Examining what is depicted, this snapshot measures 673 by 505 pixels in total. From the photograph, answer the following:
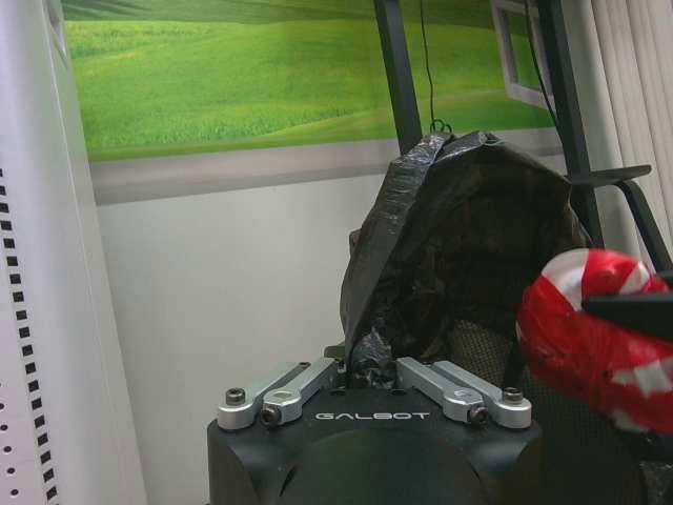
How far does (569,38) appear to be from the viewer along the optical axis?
3.814ft

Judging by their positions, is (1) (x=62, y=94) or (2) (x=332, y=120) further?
(2) (x=332, y=120)

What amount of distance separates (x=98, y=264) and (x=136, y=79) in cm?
49.5

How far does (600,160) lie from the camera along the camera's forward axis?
1.140 metres

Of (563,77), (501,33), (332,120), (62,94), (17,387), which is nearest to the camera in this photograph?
(17,387)

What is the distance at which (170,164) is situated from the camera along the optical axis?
0.849 metres

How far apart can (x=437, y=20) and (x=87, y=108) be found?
882 mm

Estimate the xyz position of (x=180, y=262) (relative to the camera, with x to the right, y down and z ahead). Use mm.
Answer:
(-318, 5, 845)

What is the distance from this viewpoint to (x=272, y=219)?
91.5cm

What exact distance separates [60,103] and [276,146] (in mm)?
510

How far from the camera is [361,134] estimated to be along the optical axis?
1002 mm

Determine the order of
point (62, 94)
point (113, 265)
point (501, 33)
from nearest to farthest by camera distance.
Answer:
point (62, 94)
point (113, 265)
point (501, 33)

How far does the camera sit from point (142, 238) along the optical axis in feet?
2.700

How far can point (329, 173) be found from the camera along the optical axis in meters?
0.968

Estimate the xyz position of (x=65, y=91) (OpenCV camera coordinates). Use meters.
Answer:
(-0.326, -0.204, 0.496)

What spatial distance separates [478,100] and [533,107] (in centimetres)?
19.8

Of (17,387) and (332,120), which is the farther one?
(332,120)

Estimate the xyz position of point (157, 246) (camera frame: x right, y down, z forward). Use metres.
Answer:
(-0.360, -0.027, 0.831)

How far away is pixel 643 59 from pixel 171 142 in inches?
50.49

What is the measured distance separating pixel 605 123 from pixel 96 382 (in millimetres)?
1288

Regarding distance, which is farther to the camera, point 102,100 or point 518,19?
point 518,19

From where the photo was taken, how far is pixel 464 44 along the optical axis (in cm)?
112.5

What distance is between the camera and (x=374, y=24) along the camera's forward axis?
103.0 centimetres
